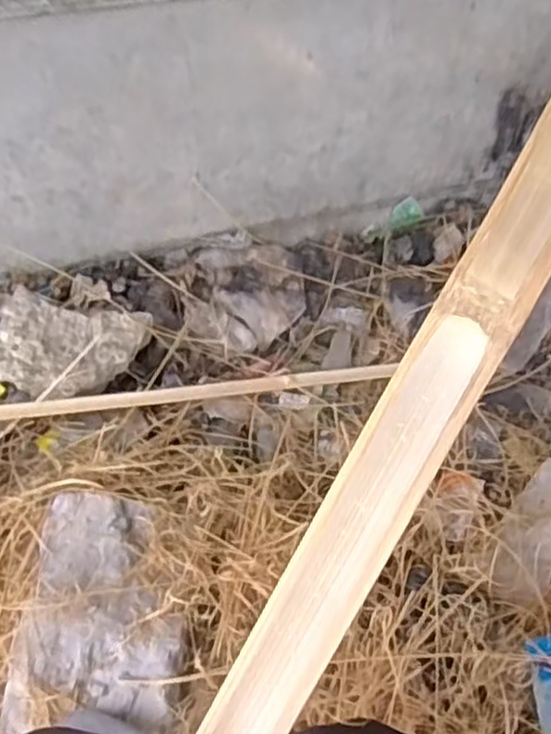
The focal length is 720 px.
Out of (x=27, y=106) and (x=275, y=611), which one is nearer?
(x=275, y=611)

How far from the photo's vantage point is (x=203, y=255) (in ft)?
4.220

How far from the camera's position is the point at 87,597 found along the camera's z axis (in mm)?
821

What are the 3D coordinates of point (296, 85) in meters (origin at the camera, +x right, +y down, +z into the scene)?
(0.033, -0.414, 1.185)

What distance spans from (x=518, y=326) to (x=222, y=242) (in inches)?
42.42

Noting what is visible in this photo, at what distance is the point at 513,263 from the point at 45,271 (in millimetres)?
1074

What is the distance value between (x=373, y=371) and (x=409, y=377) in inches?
36.10

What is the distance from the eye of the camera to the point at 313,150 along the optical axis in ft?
4.180

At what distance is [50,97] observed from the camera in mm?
1071

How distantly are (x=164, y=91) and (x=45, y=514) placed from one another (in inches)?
24.73

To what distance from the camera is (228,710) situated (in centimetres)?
27.3

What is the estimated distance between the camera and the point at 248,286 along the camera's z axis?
1264 millimetres

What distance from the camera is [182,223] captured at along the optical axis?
1.290m

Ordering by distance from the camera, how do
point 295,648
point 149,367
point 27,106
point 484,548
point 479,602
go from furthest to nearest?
point 149,367, point 27,106, point 484,548, point 479,602, point 295,648

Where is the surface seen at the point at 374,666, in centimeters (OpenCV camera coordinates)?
(11.2, 33.7, 76.3)

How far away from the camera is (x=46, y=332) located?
1.108 meters

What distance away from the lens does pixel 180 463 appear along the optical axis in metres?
1.043

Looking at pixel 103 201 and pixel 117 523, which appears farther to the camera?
pixel 103 201

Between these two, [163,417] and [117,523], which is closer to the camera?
[117,523]

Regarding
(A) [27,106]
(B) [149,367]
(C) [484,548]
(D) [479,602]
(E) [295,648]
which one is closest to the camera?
(E) [295,648]

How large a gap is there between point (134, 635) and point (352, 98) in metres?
0.887

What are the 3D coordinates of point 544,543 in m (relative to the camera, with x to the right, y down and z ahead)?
(0.369, 0.243, 0.956)

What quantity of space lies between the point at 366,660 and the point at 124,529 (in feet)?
1.131
